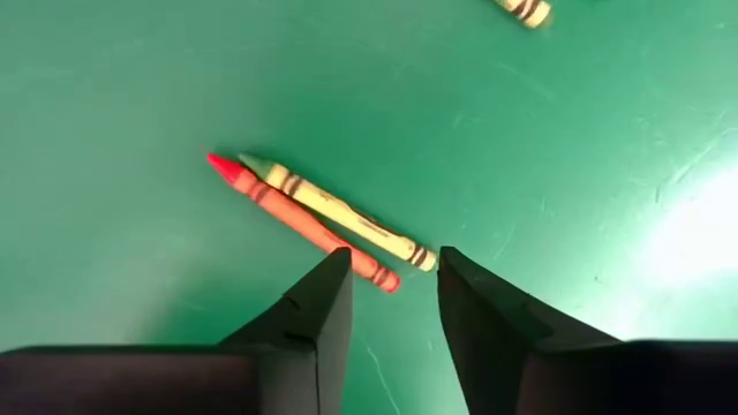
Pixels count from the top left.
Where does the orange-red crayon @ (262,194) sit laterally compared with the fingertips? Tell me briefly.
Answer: Around 5.0 centimeters left.
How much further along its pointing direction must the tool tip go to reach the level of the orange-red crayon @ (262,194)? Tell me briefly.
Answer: 3.8 centimeters forward.
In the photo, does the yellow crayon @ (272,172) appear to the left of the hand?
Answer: Yes.
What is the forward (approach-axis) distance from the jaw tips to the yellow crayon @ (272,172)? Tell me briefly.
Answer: 3.9 centimeters forward.
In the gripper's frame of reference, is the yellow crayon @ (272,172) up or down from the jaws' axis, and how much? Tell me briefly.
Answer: 1.8 centimeters up.
